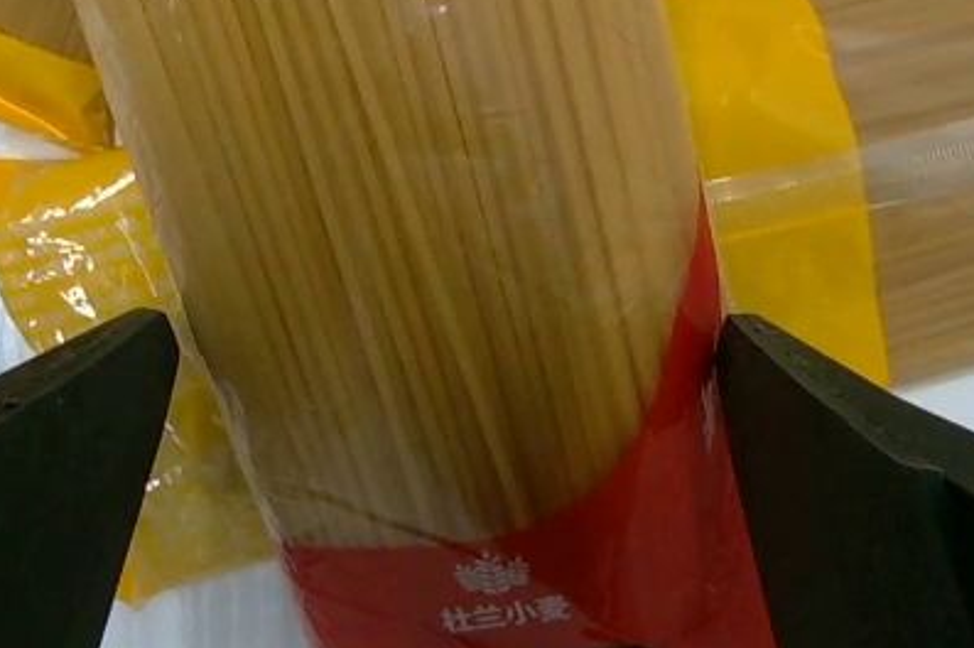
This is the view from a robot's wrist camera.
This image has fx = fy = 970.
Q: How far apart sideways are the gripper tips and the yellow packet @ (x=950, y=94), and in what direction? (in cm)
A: Right: 8.4cm
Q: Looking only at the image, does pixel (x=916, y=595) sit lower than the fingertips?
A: Yes
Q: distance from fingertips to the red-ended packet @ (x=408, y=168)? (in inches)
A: Roughly 1.5in
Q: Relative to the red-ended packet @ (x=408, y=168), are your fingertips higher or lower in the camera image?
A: Lower
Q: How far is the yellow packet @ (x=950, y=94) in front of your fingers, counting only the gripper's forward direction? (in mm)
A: Roughly 36mm
